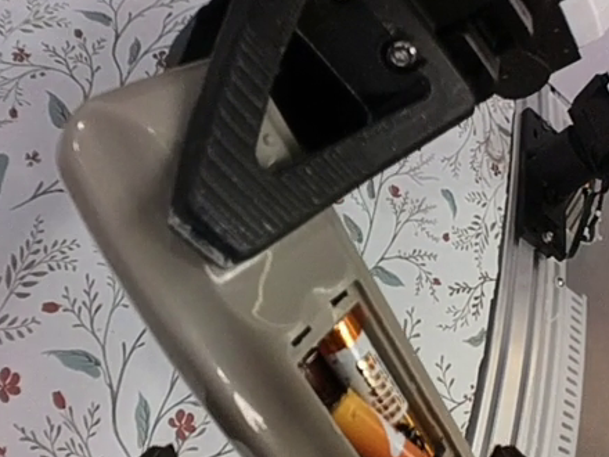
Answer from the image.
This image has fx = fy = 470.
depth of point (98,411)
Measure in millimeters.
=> Somewhere near 216 mm.
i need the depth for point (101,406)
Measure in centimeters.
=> About 22 cm from the camera.
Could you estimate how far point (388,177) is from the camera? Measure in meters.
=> Looks like 0.37 m.
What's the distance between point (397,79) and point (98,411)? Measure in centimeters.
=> 21 cm
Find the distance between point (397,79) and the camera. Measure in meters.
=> Around 0.11 m.
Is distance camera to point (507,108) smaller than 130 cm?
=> yes
